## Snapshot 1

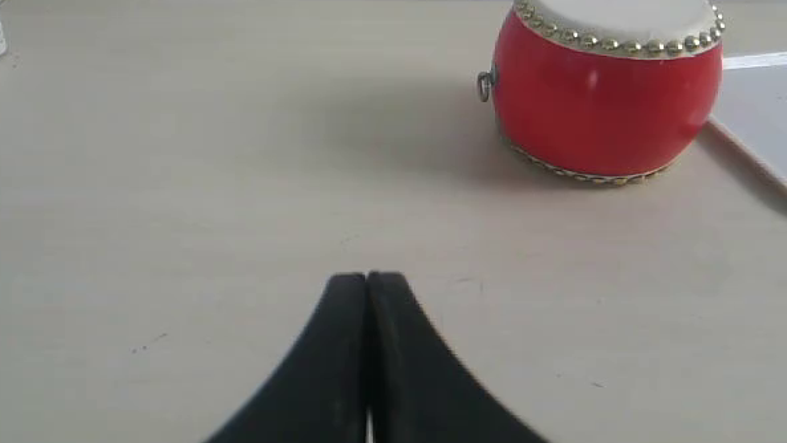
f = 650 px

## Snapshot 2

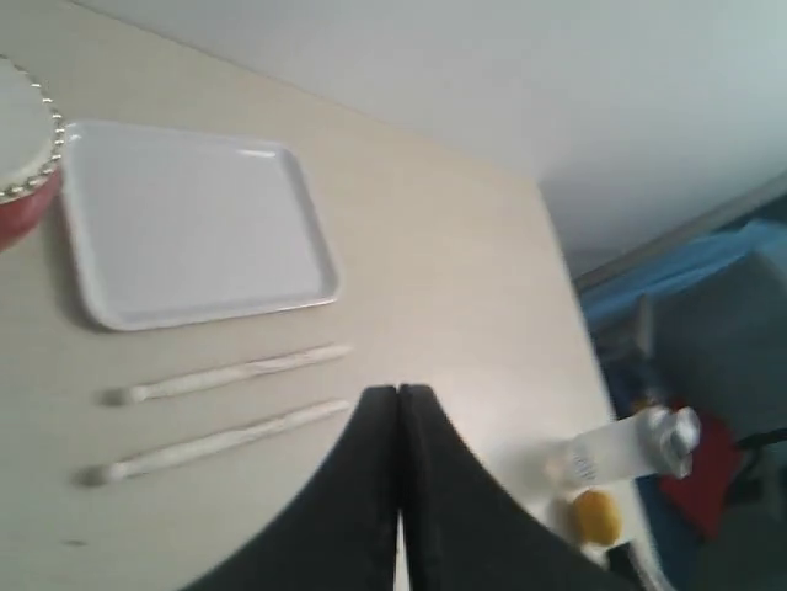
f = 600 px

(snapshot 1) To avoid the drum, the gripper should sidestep left.
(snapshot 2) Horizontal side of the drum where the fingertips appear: right
